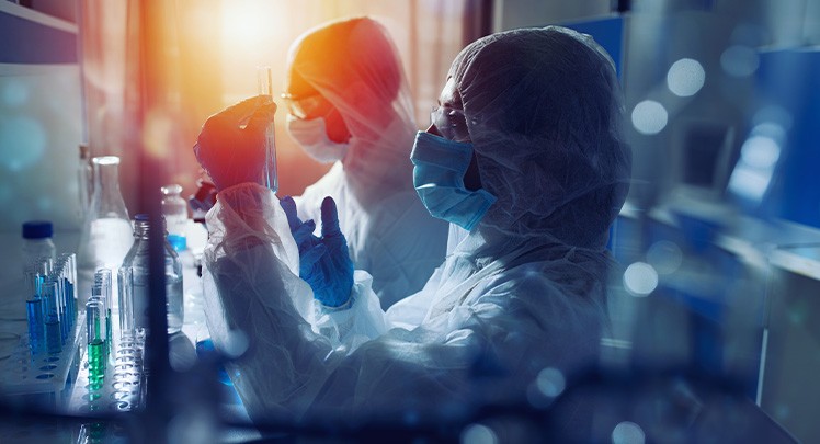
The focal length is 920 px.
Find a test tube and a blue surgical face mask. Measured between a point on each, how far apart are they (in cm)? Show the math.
Test tube: at (270, 131), depth ~ 107.9 cm
Blue surgical face mask: at (447, 181), depth ~ 103.6 cm
Difference across the image ~ 21.6 cm
Depth difference = 107.9 - 103.6 = 4.3 cm
Distance = sqrt(difference across the image**2 + depth difference**2) = sqrt(21.6**2 + 4.3**2) = 22.0 cm
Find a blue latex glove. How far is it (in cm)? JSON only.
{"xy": [322, 253], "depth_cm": 116.4}
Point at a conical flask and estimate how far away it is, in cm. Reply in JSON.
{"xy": [104, 223], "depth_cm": 148.8}
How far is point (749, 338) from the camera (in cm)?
172.7
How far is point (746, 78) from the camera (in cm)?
194.7
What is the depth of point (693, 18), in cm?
198.8
